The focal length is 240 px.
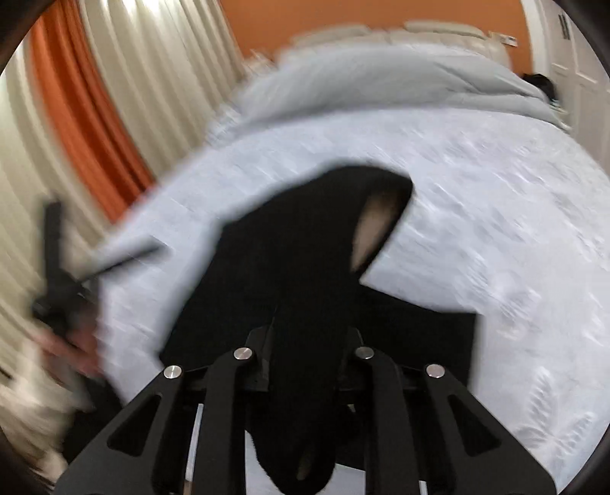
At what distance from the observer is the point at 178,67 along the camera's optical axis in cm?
120.5

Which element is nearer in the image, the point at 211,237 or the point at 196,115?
the point at 211,237

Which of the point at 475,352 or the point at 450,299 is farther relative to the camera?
the point at 450,299

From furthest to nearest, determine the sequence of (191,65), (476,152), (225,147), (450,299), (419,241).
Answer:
1. (191,65)
2. (225,147)
3. (476,152)
4. (419,241)
5. (450,299)

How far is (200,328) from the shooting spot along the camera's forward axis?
0.881 feet

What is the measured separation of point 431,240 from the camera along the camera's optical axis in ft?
0.926

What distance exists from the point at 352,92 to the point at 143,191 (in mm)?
1350

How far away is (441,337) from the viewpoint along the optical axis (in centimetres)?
19.1

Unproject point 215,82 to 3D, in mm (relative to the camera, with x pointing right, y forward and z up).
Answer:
(-766, 1579, 1454)

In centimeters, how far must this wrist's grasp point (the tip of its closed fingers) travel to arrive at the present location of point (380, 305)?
13.4

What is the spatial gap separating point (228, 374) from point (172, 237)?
49.3 centimetres

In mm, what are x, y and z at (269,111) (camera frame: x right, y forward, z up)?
(-148, 891, 592)

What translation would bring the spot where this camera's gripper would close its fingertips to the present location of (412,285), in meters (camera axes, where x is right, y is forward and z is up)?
(0.124, 0.118, -0.006)

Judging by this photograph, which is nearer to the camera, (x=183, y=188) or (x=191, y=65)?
(x=183, y=188)

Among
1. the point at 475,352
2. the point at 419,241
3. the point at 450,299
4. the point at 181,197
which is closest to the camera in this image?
the point at 475,352

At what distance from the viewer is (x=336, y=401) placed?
6.7 cm

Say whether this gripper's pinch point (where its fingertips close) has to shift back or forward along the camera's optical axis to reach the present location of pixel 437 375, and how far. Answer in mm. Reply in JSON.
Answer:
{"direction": "back", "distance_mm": 67}

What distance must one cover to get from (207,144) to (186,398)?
1.175m

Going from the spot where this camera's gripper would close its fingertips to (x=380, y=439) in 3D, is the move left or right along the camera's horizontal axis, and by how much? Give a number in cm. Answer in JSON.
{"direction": "right", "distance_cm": 1.8}

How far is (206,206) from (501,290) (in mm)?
583

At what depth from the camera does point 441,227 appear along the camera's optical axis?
0.291 metres

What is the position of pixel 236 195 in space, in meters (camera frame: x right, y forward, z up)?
(-0.153, 0.516, 0.119)

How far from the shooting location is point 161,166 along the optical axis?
1366 mm

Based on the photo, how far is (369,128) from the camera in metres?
0.615

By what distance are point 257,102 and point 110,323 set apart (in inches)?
38.95

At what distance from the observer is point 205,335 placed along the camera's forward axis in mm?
257

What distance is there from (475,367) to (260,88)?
1140 mm
